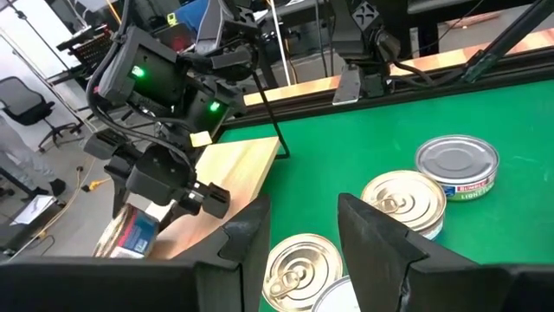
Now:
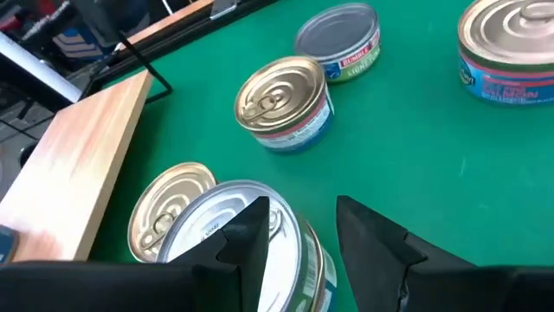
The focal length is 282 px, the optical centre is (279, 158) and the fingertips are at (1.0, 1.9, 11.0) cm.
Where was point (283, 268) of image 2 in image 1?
out of view
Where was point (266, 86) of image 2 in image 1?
[389, 190]
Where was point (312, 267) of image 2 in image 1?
out of view
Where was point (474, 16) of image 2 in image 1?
out of view
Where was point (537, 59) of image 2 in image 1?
out of view
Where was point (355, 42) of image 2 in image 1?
[474, 175]
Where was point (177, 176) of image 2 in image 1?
[303, 242]
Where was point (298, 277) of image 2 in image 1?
out of view
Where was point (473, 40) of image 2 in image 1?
out of view
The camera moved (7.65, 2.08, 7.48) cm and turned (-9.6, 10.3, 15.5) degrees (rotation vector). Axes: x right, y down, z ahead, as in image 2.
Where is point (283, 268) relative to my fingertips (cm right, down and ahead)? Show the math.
Match in image 1: out of view, so can't triangulate
Estimated depth ≈ 12.8 cm
Right of the camera = (x − centre x) × depth ÷ focal length = (283 − 279) × 12.8 ÷ 282 = 0.2 cm
Down from the camera = (y − centre y) × depth ÷ focal length = (268 − 158) × 12.8 ÷ 282 = 5.0 cm
From the fingertips = (right, down, depth) − fingertips = (0.2, 5.0, 12.8) − (1.0, 1.9, 11.0) = (-0.8, 3.1, 1.8) cm
Would closing now pinch that exact spot? no
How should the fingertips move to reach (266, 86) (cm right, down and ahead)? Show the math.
Match in image 1: (389, 190)
Lens distortion: small
Corrected for the turn = (389, 190) rotated by (9.6, -10.3, -15.5) degrees = (333, 120)
Shift in x = 333 − 266 = 67 px
Pixels from centre = 333 − 279 = 54 px
Depth = (focal length × move right − pixels from centre × move ahead) ÷ shift = (282 × 7.65 − 54 × 7.48) ÷ 67 = (2157.3 − 403.92) ÷ 67 = 1753.38 ÷ 67 = 26.2 cm
Right of the camera = (x − centre x) × depth ÷ focal length = (266 − 279) × 26.2 ÷ 282 = -1.2 cm
Down from the camera = (y − centre y) × depth ÷ focal length = (86 − 158) × 26.2 ÷ 282 = -6.7 cm
From the fingertips = (right, down, depth) − fingertips = (-1.2, -6.7, 26.2) − (1.0, 1.9, 11.0) = (-2.2, -8.6, 15.2) cm
Would closing now pinch that exact spot? no
